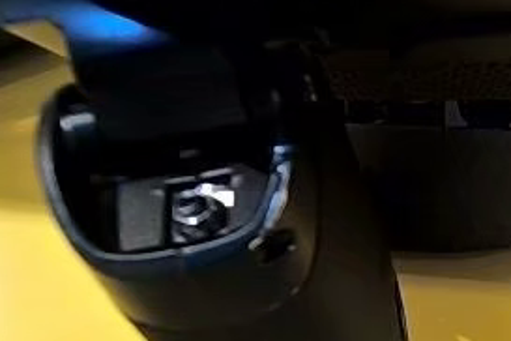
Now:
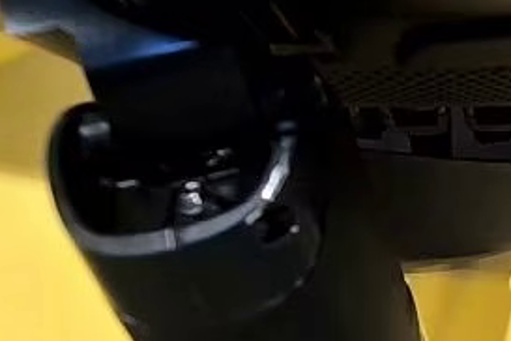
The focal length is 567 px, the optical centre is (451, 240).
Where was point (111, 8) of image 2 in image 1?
on the gripper
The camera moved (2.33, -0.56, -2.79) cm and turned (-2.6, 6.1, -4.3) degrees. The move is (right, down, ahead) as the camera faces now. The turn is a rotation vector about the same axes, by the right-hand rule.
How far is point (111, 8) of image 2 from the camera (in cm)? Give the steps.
Same point in image 1: it moves with the camera, so can't triangulate
Depth by eye ~ 5.6 cm
